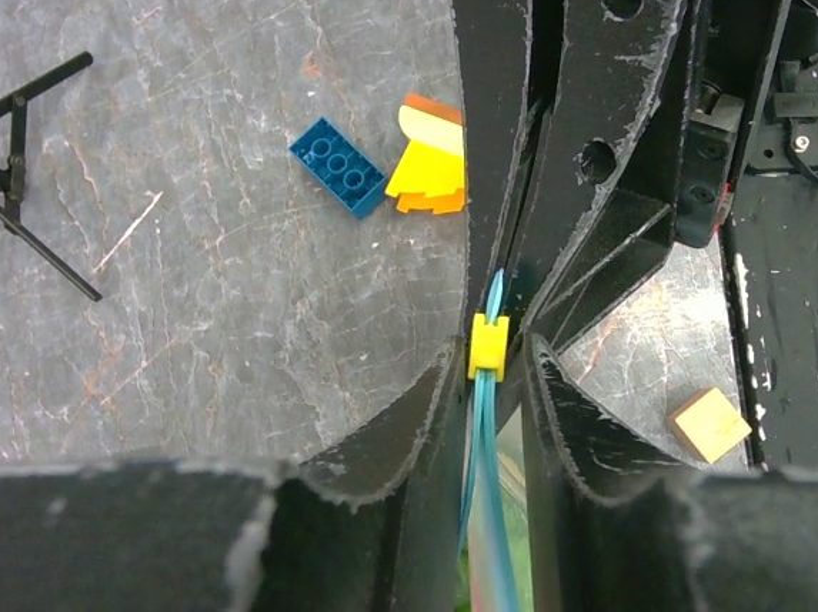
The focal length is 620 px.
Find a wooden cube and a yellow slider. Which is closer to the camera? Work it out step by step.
Wooden cube: pixel (710, 424), depth ≈ 33.0 cm
Yellow slider: pixel (487, 345), depth ≈ 13.9 cm
Comparison: 13.9 < 33.0
Answer: yellow slider
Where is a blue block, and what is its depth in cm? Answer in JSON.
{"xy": [337, 167], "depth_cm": 40.3}
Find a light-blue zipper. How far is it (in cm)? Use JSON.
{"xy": [487, 420], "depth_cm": 13.7}
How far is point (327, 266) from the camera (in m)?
0.400
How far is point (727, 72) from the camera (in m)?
0.146
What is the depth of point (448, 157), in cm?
37.8
